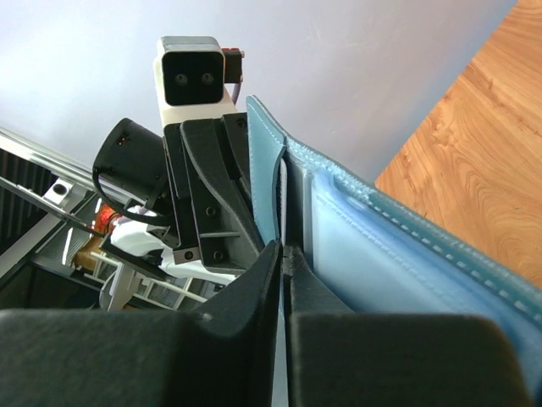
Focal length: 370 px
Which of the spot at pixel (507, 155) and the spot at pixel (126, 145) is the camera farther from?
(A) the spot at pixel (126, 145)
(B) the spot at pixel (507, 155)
(B)
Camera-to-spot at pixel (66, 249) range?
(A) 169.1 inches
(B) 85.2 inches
(A)
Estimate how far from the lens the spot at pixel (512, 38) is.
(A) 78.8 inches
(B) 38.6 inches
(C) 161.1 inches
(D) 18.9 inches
(D)
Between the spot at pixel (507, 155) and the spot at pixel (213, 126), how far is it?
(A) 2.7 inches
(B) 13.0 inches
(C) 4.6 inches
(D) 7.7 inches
(B)
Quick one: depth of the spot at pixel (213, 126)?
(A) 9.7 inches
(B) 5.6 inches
(A)
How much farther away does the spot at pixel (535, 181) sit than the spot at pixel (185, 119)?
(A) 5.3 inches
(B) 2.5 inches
(B)
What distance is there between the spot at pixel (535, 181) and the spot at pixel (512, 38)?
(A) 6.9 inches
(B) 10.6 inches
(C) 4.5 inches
(B)
